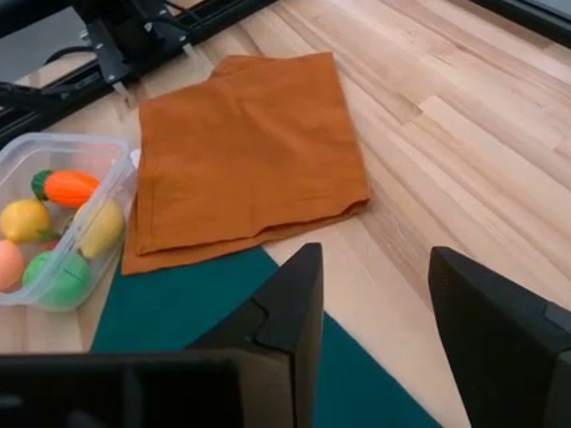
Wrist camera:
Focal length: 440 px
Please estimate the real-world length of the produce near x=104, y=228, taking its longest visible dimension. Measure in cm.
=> 5.1
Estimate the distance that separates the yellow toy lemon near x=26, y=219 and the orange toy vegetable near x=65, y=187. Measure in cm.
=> 4.6
